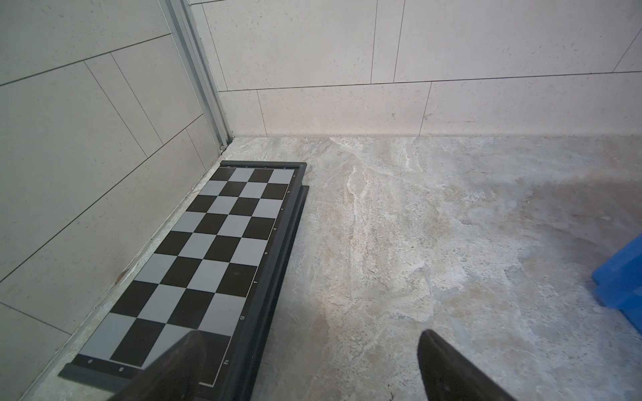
the chessboard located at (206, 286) side relative to gripper (left/right): left
the chessboard depth along approach from the fingertips (centimeters): 7
